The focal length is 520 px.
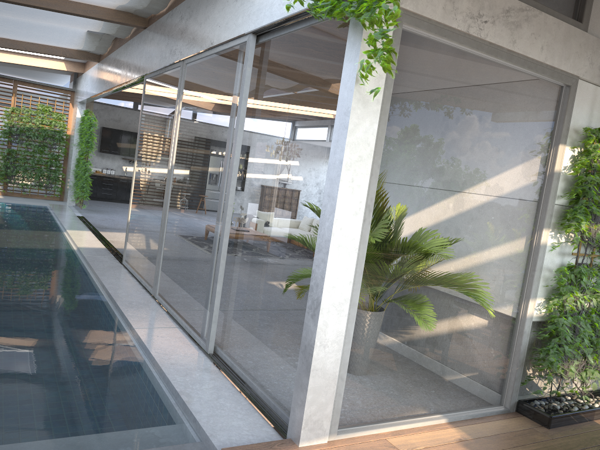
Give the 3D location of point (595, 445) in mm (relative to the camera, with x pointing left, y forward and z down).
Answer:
(-2132, 3754, 1594)

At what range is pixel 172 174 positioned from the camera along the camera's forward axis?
5847 mm

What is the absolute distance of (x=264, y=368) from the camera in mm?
3773

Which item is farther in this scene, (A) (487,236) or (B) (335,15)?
(A) (487,236)

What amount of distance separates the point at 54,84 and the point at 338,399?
13815 mm

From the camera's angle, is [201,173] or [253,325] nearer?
[253,325]

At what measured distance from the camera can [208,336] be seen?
4510 mm

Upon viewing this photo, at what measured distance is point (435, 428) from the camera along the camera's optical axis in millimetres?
3653

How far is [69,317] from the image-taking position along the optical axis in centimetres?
511

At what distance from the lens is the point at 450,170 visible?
3466 mm

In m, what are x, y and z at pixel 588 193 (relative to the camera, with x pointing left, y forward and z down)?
(-2.19, 3.95, -0.24)

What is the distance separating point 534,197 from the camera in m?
3.94

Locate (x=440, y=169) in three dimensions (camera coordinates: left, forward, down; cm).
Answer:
(-92, 342, -37)

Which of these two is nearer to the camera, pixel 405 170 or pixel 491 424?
pixel 405 170

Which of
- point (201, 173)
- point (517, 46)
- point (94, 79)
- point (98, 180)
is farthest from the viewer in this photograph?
point (98, 180)

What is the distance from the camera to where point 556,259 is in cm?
417

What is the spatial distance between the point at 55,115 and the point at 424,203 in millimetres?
13392

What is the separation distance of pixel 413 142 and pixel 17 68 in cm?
1367

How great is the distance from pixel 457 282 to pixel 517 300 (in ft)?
2.33

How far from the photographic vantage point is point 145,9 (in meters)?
6.88

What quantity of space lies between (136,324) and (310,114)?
2814 mm

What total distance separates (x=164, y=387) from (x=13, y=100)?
494 inches

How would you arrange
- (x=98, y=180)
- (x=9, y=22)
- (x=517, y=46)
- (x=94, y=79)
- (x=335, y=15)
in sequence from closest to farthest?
(x=335, y=15) → (x=517, y=46) → (x=9, y=22) → (x=94, y=79) → (x=98, y=180)
